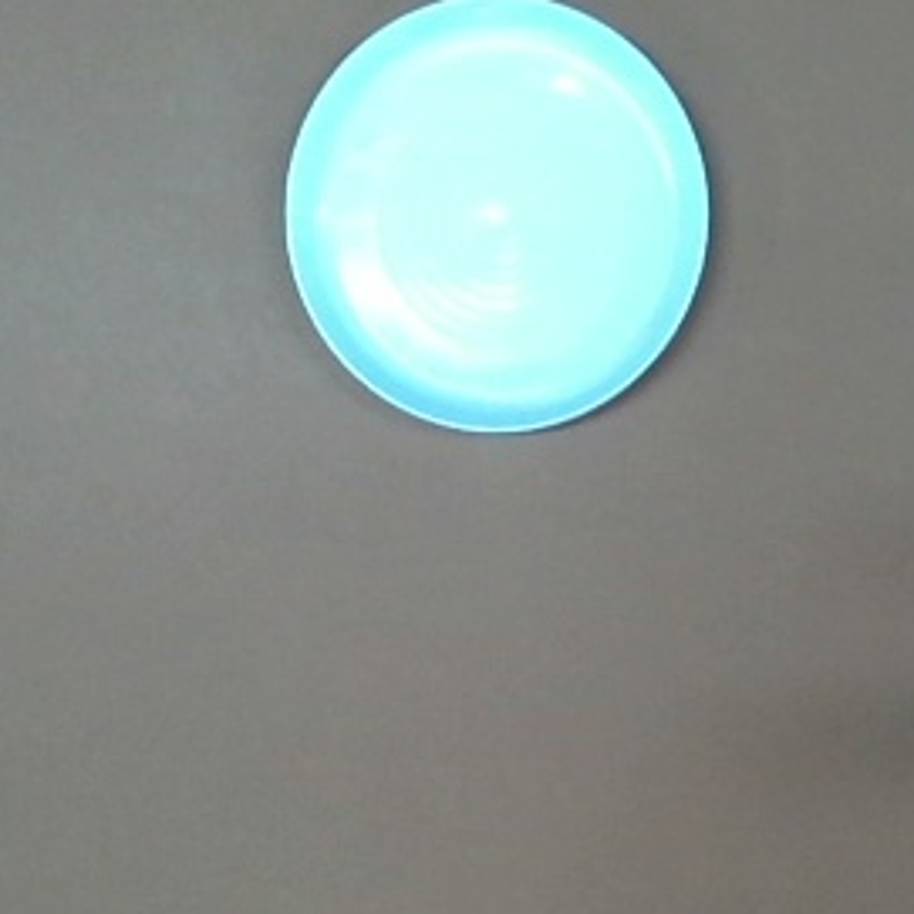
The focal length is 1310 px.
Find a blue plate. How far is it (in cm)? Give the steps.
Location: (497, 170)
Endpoints: (288, 212), (706, 212)
Apparent span = 706 - 288 = 418 px
Physical span ≈ 18.3 cm
Depth = focal length × physical span / apparent span = 1310 × 18.3 / 418 = 57.4 cm
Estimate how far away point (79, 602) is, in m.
0.622
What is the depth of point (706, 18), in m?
0.567
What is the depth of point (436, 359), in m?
0.590
